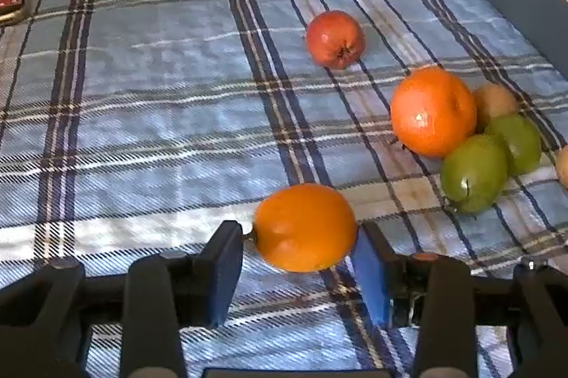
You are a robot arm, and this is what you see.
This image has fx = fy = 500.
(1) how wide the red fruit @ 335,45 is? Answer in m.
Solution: 0.029 m
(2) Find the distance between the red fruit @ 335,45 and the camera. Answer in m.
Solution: 0.248 m
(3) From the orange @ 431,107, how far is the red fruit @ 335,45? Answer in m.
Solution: 0.068 m
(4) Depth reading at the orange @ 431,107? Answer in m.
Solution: 0.202 m
